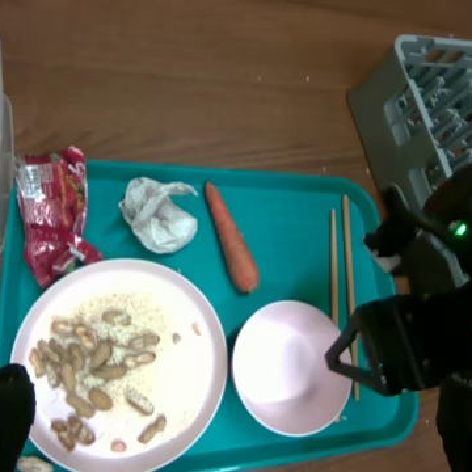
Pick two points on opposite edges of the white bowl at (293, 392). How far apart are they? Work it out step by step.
Physical size ≈ 11.9 cm
Edge pixels: (274, 304), (304, 434)
Size in pixels = sqrt((304 - 274)^2 + (434 - 304)^2) = 133 px
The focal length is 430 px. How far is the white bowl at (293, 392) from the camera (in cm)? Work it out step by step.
Depth = focal length * physical size / size in pixels = 430 * 11.9 / 133 = 38.5 cm
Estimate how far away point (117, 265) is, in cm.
40.2
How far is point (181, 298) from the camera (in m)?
0.42
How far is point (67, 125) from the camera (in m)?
0.47
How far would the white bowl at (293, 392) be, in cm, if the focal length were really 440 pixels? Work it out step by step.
Depth = focal length * physical size / size in pixels = 440 * 11.9 / 133 = 39.4 cm
